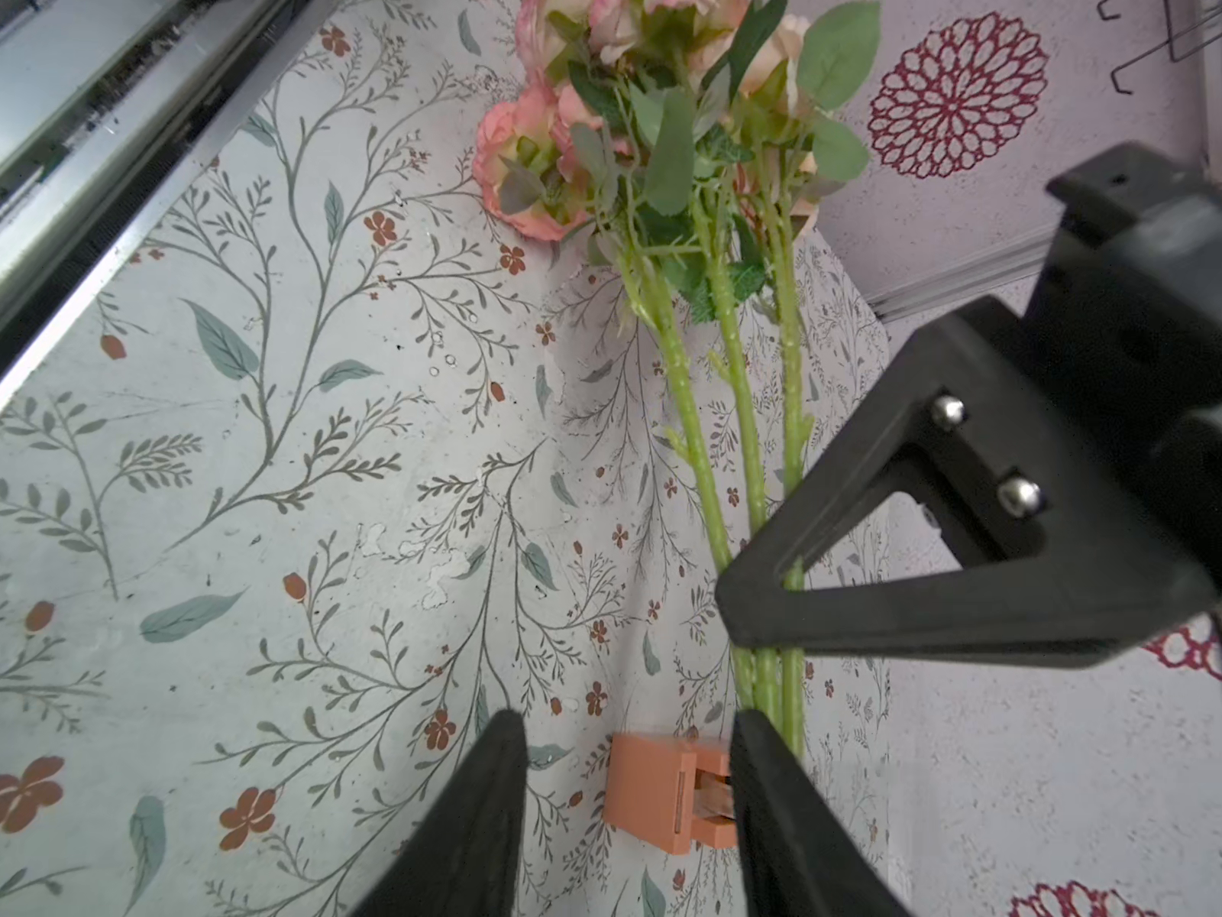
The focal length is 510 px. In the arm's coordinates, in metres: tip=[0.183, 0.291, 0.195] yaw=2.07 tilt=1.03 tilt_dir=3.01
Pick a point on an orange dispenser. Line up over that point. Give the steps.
Orange dispenser: at (658, 766)
Spot straight below the gripper: (336, 669)
Error right in the image ≈ 0.159 m
Error up in the image ≈ -0.051 m
Image right, in the arm's axes = (cos(yaw), sin(yaw)) = (cos(2.07), sin(2.07)) = (-0.479, 0.878)
Image up, in the arm's axes = (-sin(yaw), cos(yaw)) = (-0.878, -0.479)
Move = error right * image right + error up * image up = 0.159 * (-0.479, 0.878) + (-0.051) * (-0.878, -0.479) = (-0.031, 0.164) m
Target = tip + move = (0.183, 0.291) + (-0.031, 0.164) = (0.152, 0.455) m
Distance to move = sqrt((-0.031)^2 + 0.164^2) = 0.167 m
Lined up to begin with (within 0.02 m)? 0.167 >= 0.02, so no
